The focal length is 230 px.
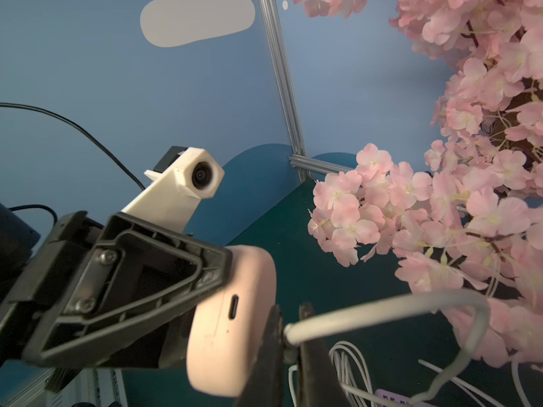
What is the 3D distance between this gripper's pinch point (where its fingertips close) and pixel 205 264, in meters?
0.051

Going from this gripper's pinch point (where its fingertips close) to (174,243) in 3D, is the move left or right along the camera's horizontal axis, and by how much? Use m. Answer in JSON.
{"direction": "left", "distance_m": 0.063}

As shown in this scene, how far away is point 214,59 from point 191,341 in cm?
67.3

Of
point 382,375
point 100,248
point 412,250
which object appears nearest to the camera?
point 100,248

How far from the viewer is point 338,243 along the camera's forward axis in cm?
20.4

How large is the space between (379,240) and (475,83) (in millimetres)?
198

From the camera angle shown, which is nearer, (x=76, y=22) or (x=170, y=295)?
(x=170, y=295)

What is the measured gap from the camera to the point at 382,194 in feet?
0.693

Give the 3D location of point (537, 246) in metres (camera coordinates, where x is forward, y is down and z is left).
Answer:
(0.140, 0.026, -0.176)

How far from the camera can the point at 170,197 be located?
17.5 centimetres

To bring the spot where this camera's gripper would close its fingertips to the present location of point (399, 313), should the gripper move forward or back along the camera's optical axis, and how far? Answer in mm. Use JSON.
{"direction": "back", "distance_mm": 22}

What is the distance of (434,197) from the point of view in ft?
0.622

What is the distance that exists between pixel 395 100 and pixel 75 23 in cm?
67.3

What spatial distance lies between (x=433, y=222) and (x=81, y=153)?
64.2 cm

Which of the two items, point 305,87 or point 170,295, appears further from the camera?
point 305,87

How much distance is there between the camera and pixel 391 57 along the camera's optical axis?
1.525ft

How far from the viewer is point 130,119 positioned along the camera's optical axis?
0.538 m

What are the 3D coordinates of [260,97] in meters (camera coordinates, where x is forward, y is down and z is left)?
(0.729, -0.324, 0.032)

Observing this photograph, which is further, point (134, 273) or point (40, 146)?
point (40, 146)

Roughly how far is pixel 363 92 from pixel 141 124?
0.551 meters

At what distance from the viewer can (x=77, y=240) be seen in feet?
0.458

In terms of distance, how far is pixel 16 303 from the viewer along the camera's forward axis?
115 millimetres

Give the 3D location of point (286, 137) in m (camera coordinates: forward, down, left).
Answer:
(0.832, -0.231, -0.058)

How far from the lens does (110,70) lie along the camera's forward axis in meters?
0.493

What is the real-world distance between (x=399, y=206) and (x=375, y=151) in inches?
2.28

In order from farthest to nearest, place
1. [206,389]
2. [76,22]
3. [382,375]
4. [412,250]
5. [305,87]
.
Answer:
[305,87] > [76,22] > [382,375] > [412,250] > [206,389]

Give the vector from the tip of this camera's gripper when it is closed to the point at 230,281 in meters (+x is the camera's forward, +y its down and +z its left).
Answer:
(0.013, -0.012, 0.030)
